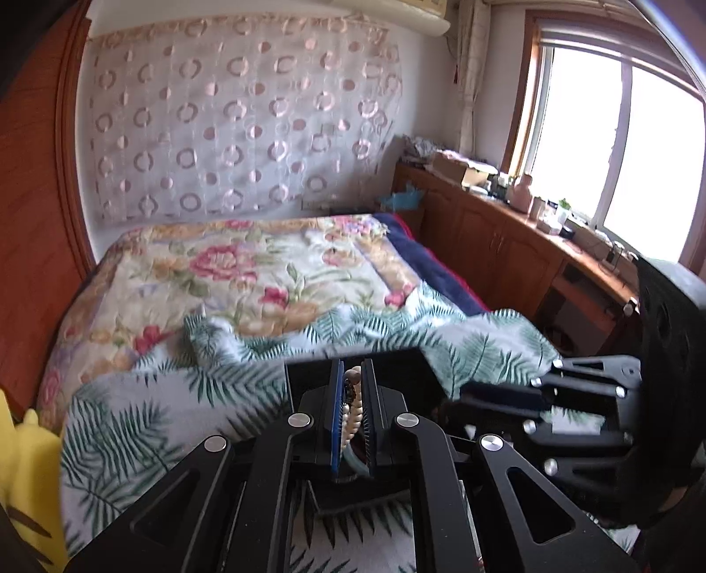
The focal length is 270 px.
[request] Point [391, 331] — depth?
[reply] ~68 cm
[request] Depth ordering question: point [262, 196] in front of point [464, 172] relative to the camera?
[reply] no
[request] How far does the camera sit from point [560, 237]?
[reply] ~112 cm
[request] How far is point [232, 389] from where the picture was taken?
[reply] ~24 cm
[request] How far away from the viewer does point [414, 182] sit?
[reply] ~187 cm
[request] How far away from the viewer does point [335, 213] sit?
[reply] ~204 cm
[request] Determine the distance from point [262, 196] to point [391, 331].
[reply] ~157 cm
